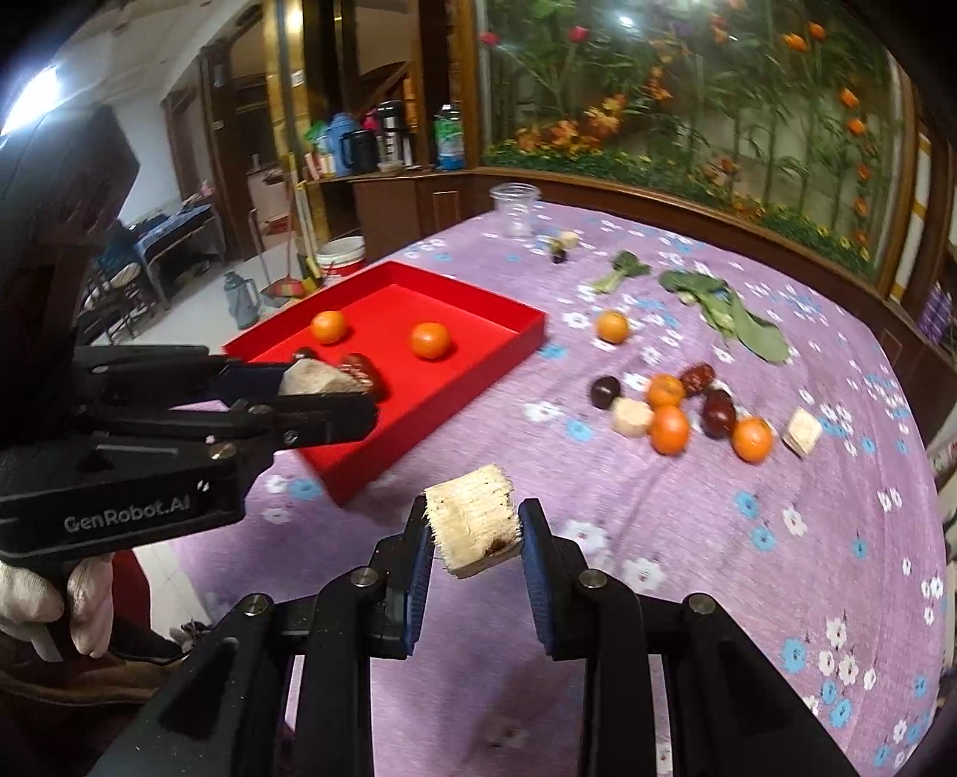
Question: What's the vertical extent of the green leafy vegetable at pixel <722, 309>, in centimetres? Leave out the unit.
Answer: 2.1

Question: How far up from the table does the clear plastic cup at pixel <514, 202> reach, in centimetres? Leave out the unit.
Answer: 8.1

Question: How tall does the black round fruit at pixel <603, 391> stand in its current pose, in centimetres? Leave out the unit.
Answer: 1.8

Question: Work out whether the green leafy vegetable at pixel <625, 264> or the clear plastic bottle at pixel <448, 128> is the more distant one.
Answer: clear plastic bottle

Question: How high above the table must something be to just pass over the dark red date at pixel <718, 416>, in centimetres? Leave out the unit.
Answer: 2.4

